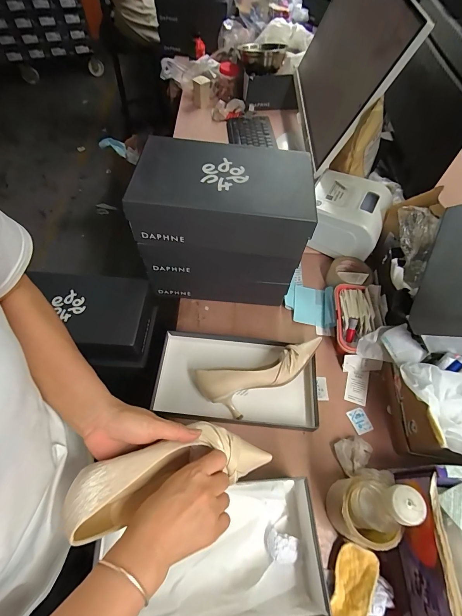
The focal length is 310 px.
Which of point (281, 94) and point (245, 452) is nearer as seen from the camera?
point (245, 452)

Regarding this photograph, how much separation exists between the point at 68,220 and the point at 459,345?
1.804 metres

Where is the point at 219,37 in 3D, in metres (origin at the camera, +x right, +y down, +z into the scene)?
(-0.043, -1.019, 1.155)

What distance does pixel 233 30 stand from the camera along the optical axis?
114.0 cm

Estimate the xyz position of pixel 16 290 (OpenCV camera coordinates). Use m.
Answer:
(-0.251, -0.021, 0.359)

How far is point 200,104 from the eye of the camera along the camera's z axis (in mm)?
1079

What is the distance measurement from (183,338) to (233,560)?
0.374 m

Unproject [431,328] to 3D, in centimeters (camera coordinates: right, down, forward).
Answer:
(31.8, 3.3, 48.4)

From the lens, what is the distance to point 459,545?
438 millimetres

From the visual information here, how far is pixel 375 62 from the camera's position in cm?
80.9

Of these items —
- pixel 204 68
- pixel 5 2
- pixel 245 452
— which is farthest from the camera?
pixel 5 2

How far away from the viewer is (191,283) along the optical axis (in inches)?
25.62

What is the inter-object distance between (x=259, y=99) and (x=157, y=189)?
813 millimetres

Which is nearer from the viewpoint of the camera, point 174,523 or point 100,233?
point 174,523

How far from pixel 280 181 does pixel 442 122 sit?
52.8 cm

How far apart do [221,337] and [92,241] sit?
1.323 m

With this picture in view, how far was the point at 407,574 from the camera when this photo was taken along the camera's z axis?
446 mm

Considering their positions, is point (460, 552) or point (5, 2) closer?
point (460, 552)

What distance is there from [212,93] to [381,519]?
1.253m

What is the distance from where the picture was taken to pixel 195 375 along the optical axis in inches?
23.10

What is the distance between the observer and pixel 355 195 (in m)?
0.738

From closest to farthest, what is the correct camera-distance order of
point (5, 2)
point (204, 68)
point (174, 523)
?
point (174, 523) < point (204, 68) < point (5, 2)

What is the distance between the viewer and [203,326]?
673mm
